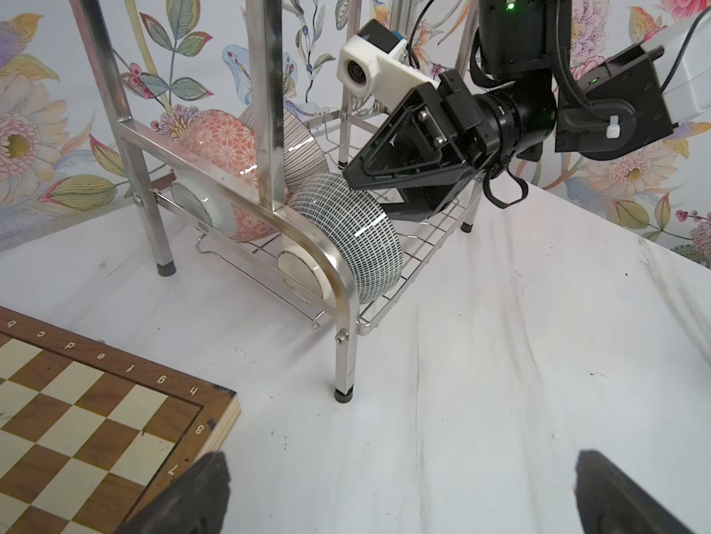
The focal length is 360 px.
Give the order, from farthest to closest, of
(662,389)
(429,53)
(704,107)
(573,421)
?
(429,53) → (662,389) → (573,421) → (704,107)

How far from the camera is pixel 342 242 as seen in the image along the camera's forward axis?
26.6cm

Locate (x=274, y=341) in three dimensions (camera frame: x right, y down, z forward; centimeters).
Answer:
(-7.5, 6.6, 35.7)

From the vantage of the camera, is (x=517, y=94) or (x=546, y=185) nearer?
(x=517, y=94)

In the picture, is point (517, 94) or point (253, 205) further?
point (517, 94)

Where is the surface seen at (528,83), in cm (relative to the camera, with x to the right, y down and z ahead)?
(13.8, -13.7, 27.1)

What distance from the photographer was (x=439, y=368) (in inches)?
13.75

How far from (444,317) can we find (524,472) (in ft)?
0.53

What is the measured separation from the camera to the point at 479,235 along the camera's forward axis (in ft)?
1.69

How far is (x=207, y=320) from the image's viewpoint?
0.37m

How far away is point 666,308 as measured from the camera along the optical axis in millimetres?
440

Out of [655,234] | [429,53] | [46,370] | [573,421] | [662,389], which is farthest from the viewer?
[429,53]

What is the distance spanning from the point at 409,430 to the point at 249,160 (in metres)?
0.25

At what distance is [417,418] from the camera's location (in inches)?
12.26

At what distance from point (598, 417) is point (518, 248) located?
242 millimetres

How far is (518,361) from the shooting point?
1.187 feet

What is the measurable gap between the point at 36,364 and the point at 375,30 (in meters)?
0.34

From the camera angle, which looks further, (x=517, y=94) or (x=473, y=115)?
(x=517, y=94)

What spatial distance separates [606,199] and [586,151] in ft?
1.60

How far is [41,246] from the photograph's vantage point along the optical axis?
41.8 centimetres

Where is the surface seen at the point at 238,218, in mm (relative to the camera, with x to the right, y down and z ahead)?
(-98, -39, 324)

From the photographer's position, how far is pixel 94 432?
0.26 m

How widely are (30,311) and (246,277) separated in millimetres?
178
